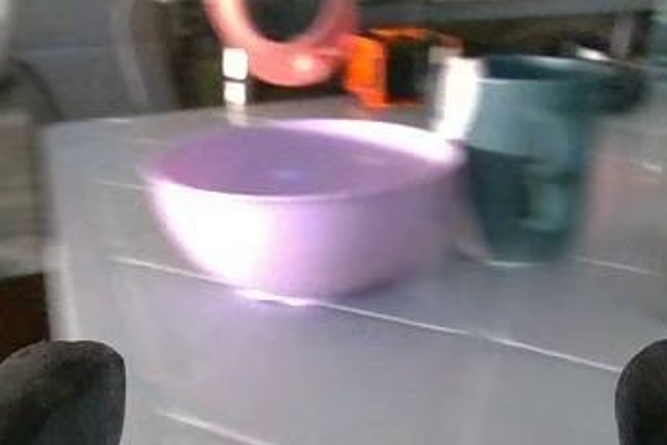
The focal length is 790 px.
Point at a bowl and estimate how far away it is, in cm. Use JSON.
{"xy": [302, 202], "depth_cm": 31.6}
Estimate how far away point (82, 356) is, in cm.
9.2
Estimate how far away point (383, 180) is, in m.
0.398
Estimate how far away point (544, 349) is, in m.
0.332
